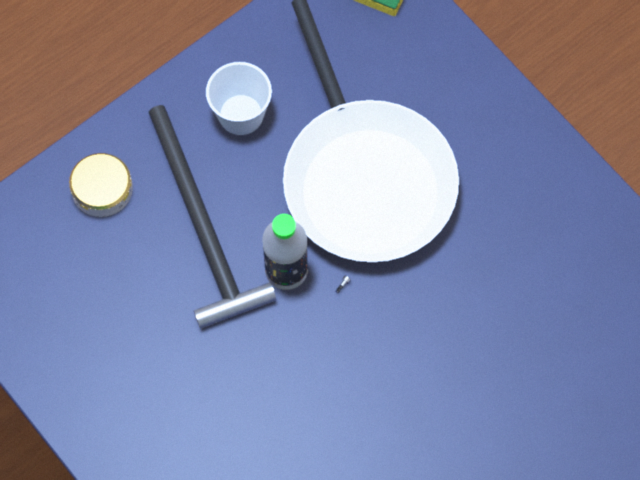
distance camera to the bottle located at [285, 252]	2.49 m
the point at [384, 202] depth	2.64 m
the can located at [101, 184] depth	2.62 m
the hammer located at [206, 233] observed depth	2.60 m
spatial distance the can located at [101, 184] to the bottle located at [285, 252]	0.30 m
